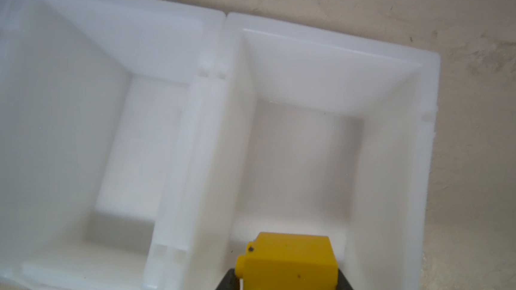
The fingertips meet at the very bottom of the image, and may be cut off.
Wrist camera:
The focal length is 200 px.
Question: Along the gripper frame's vertical axis, how far is the yellow lego at (286, 268) from where the gripper points?
Answer: Estimate: 0.8 inches up.

